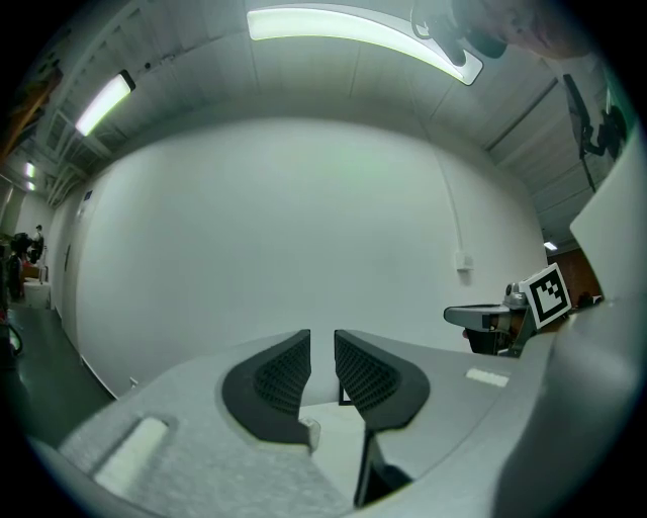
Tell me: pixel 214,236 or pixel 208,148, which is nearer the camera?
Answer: Pixel 214,236
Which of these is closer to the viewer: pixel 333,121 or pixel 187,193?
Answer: Pixel 187,193
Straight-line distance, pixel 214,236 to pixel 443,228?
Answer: 41.8 inches
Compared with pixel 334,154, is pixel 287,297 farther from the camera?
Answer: No
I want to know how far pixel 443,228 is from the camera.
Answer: 25.4 inches
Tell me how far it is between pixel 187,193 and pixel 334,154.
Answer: 30.7 inches
